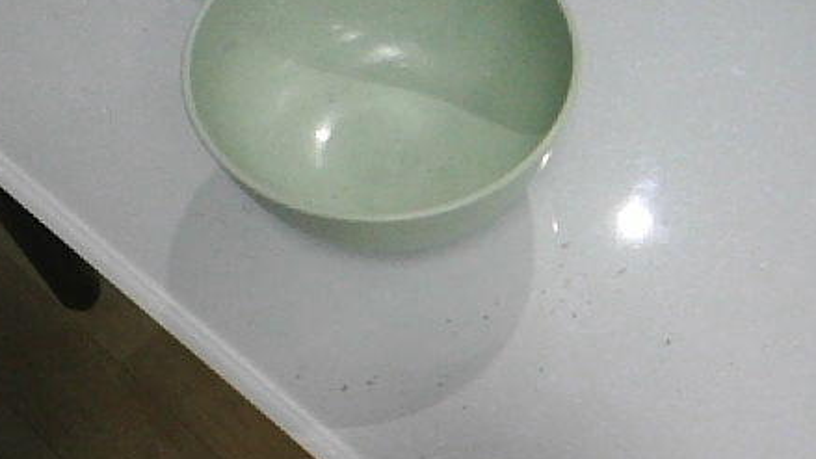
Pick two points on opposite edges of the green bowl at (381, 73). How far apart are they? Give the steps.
Real size ≈ 12.9 cm
Edge pixels: (195, 27), (561, 114)
Size in pixels = √((561 - 195)² + (114 - 27)²) = 376 px
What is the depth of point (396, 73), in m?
0.37
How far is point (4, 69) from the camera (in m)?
0.39
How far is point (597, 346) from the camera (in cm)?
33.2
